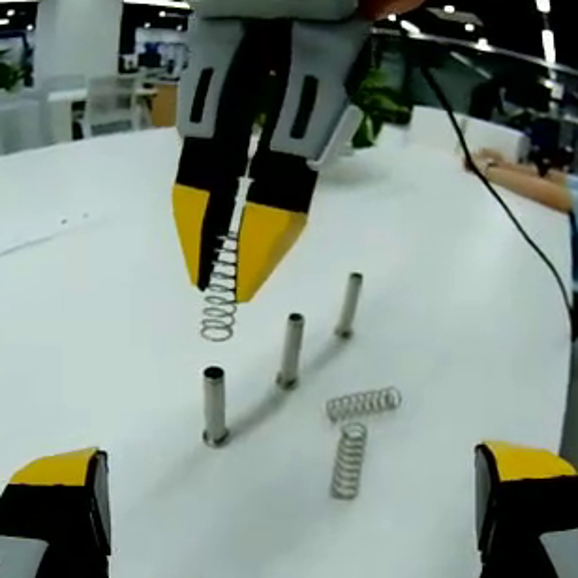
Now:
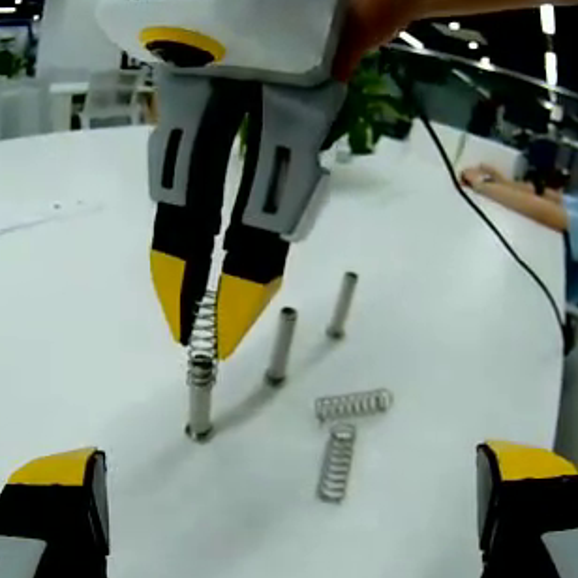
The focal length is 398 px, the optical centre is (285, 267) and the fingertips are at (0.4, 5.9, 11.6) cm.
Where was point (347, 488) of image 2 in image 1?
[360, 486]
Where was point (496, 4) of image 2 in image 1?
out of view
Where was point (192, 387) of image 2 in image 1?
[207, 392]
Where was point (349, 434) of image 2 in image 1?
[360, 433]
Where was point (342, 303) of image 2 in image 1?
[349, 302]
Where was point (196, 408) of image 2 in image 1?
[212, 413]
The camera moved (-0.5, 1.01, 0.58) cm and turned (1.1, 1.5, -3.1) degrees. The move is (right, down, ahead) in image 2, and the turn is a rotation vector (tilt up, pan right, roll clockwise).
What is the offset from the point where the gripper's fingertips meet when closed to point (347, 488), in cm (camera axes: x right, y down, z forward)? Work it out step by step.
Same point in image 1: (360, 486)
Lens distortion: too large to triangulate
Estimated depth ≈ 20.4 cm
Right of the camera ≈ 3.6 cm
Down from the camera ≈ 12.8 cm
From the fingertips = (right, down, depth) − fingertips = (3.6, 12.8, 20.4) − (0.4, 5.9, 11.6) = (3.2, 6.9, 8.8) cm
Between the fingers? no
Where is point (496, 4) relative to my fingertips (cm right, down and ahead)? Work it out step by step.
Same point in image 1: out of view, so can't triangulate
Estimated depth ≈ 16.5 cm
Right of the camera ≈ 11.9 cm
Down from the camera ≈ -14.8 cm
From the fingertips = (right, down, depth) − fingertips = (11.9, -14.8, 16.5) − (0.4, 5.9, 11.6) = (11.5, -20.7, 4.9) cm
Between the fingers? no
